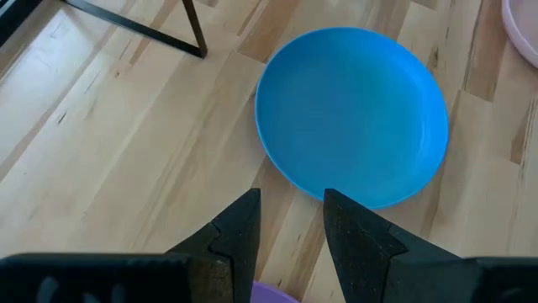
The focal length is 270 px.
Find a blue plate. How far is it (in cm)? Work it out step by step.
Location: (351, 126)
Edges: (256, 98), (448, 133)
Apparent span = √((448 - 256)² + (133 - 98)²) = 195 px
Actual span ≈ 19.8 cm
Depth = focal length × actual span / apparent span = 270 × 19.8 / 195 = 27.4 cm
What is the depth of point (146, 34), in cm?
31.7
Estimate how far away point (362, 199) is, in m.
0.262
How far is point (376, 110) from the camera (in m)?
0.305
